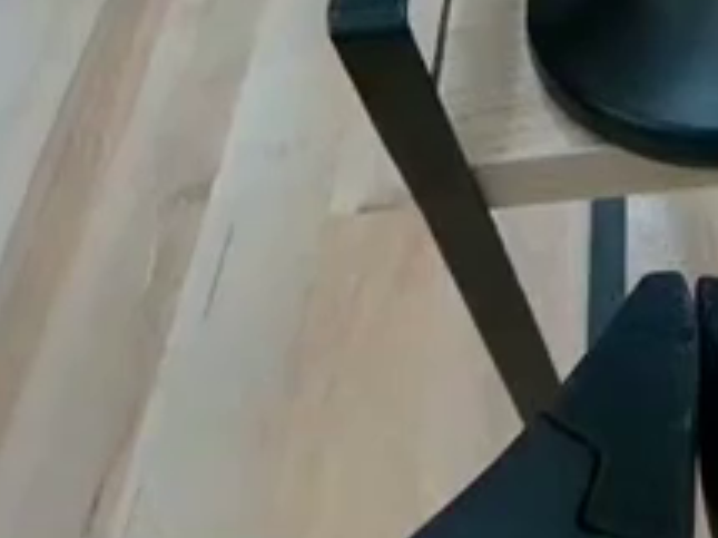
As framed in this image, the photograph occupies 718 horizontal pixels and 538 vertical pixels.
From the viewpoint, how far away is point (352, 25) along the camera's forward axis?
0.472 feet

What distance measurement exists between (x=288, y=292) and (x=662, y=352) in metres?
0.277

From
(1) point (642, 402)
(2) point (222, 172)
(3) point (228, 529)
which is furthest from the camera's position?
(2) point (222, 172)

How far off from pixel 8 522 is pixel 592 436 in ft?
0.983

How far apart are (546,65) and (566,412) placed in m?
0.095

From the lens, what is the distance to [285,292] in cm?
35.8

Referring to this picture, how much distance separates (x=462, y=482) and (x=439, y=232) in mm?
142

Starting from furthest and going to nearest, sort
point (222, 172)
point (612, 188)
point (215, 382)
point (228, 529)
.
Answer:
point (222, 172)
point (215, 382)
point (228, 529)
point (612, 188)

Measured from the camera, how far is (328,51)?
41.8 cm

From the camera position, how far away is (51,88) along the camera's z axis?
46.2cm

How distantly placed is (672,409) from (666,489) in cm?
1.2

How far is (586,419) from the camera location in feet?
0.245

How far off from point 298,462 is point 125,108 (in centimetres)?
18.0

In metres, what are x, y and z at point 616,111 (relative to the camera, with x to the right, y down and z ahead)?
(0.036, -0.022, 0.150)

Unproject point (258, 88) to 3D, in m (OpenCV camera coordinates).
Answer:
(-0.035, -0.067, 0.420)

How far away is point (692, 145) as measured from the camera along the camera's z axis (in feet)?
0.475

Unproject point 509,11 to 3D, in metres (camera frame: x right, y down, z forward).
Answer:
(0.025, -0.043, 0.181)

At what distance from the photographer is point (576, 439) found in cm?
7.2

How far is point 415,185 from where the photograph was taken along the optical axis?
16.4cm

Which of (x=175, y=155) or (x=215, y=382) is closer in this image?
(x=215, y=382)

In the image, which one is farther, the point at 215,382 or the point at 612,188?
the point at 215,382

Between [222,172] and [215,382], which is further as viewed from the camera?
[222,172]

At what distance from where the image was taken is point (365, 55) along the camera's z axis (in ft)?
0.478
